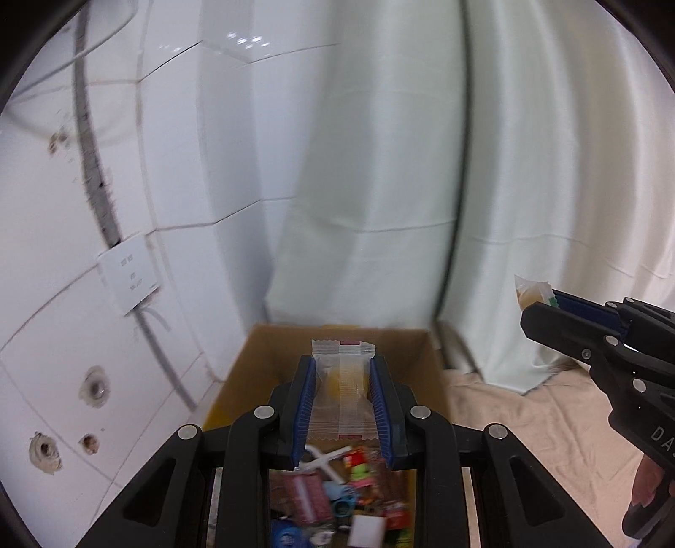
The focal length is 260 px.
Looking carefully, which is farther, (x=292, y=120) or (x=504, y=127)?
(x=292, y=120)

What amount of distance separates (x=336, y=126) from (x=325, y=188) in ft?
0.217

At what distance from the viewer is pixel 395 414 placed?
80mm

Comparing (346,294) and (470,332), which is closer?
(346,294)

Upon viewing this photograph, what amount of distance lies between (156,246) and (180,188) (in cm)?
10.9

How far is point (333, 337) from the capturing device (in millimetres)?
357

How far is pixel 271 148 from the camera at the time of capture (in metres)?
0.348

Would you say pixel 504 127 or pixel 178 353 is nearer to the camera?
pixel 504 127

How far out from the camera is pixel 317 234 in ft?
0.937

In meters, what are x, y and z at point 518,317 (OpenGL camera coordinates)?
(0.307, -0.041, -0.376)

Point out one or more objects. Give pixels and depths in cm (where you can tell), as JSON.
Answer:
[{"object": "open brown cardboard box", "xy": [262, 358], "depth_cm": 36.3}, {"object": "clear-wrapped yellow candy packet", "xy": [343, 386]}]

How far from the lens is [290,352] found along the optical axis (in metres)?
0.380

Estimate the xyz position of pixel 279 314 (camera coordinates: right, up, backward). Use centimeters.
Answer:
(-8.8, -3.0, -35.8)

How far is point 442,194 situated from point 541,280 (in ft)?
0.817

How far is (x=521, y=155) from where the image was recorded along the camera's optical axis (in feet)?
0.732

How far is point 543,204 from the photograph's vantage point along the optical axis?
0.878 feet

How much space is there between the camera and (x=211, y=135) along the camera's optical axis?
244 mm

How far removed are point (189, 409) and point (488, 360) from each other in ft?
1.861
